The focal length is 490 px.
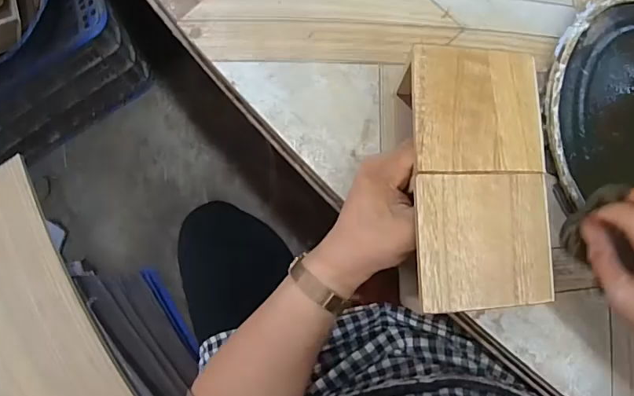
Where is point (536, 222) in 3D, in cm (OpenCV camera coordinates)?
(14.0, 1.8, 28.9)

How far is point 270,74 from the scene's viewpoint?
0.396 meters

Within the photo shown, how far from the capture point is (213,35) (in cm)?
40.5

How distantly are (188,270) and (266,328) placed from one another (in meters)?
0.304

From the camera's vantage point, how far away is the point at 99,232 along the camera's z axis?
1083 mm

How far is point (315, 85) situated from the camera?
0.394 meters

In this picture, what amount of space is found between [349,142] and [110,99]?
92.2cm

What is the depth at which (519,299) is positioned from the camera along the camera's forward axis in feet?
0.928

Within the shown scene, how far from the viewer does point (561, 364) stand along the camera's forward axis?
1.171 feet

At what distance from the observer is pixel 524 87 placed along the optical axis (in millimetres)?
301

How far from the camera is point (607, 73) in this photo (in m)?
0.382

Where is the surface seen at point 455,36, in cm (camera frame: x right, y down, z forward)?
(12.1, -14.4, 40.1)

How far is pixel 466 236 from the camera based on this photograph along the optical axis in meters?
0.289

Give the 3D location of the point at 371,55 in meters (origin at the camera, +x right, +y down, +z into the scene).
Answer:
(0.044, -0.120, 0.396)

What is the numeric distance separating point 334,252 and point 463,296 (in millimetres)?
95
